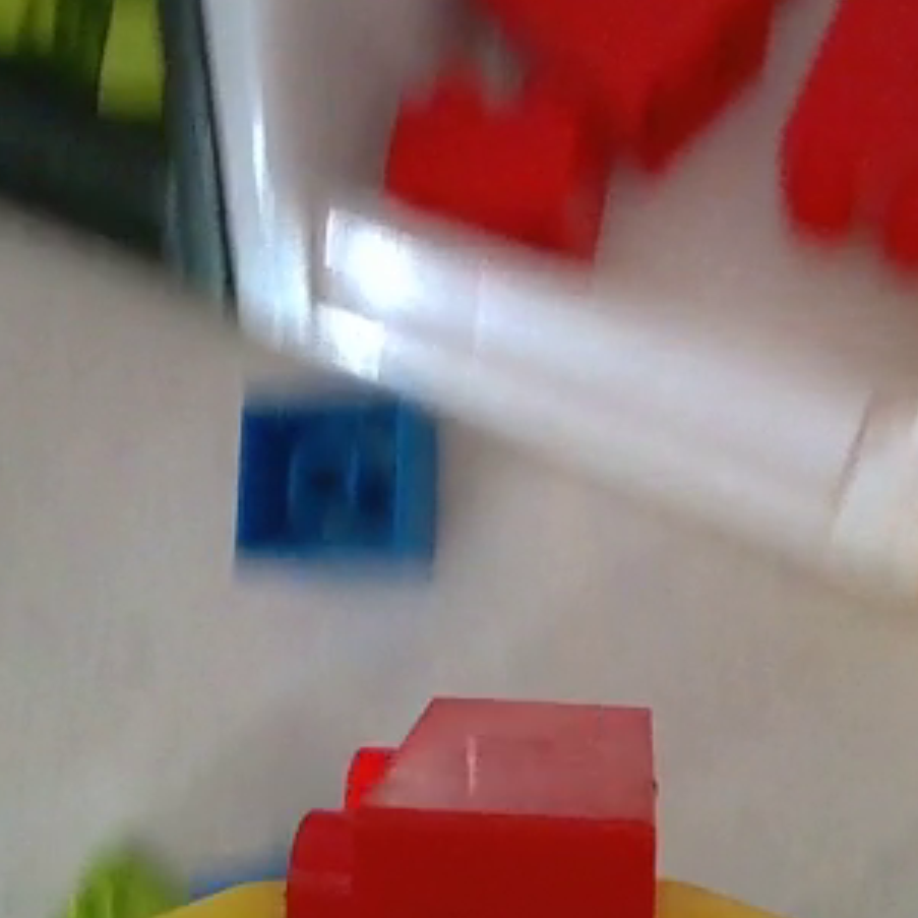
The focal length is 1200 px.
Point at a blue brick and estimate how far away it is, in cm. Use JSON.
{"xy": [340, 474], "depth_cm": 21.2}
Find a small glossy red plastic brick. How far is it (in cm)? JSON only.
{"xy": [916, 111], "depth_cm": 17.7}
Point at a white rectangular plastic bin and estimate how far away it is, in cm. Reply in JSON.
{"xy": [794, 391], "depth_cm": 16.9}
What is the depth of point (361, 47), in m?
0.192
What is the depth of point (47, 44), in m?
0.234
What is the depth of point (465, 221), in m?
0.199
